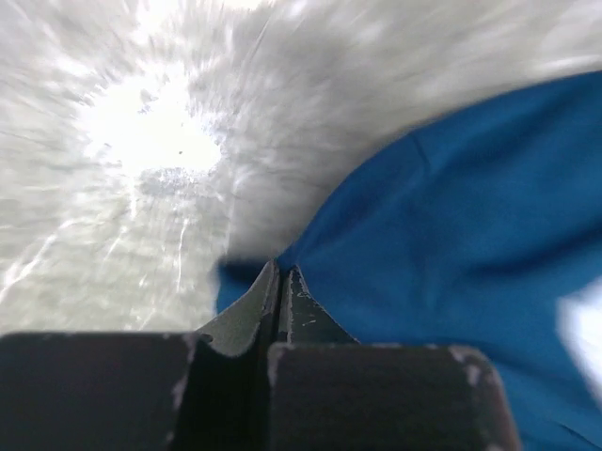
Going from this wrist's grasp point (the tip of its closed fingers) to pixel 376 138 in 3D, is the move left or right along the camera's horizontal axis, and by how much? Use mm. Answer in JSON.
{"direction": "right", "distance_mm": 42}

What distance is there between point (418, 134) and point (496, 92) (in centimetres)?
3.9

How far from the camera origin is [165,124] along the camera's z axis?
0.160 meters

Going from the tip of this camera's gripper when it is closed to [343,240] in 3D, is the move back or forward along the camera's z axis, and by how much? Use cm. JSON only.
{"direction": "forward", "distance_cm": 4.1}

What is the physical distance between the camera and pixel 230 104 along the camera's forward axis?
15.9cm

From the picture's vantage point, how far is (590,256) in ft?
0.638

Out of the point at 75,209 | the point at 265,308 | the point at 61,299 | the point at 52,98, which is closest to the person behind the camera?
the point at 265,308

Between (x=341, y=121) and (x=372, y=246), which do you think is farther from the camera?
(x=372, y=246)

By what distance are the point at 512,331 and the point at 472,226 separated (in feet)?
0.249

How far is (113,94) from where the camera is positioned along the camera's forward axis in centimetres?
15.3

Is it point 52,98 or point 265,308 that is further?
point 52,98

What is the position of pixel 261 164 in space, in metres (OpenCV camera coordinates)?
(-0.018, -0.029, 0.173)

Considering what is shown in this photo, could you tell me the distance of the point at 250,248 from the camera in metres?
0.193

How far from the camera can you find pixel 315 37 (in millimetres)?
149

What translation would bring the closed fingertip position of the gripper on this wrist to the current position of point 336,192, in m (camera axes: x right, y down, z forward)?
(0.024, -0.035, 0.030)

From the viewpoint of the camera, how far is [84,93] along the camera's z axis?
152 mm

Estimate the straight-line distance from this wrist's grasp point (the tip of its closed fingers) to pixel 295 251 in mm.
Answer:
43

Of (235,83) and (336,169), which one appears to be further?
(336,169)

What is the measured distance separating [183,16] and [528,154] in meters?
0.165

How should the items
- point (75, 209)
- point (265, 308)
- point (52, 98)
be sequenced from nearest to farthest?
point (265, 308) < point (52, 98) < point (75, 209)

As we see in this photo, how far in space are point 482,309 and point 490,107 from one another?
111 millimetres

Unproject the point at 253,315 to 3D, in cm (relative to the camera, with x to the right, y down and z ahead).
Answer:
(-1.1, 2.1, 9.1)

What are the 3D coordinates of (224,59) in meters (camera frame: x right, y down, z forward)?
(-0.031, -0.069, 0.150)

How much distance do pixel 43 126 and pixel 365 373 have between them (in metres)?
0.179

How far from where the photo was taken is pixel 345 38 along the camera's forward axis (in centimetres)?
15.1

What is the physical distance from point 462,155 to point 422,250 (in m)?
0.053

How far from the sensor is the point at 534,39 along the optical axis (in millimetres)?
157
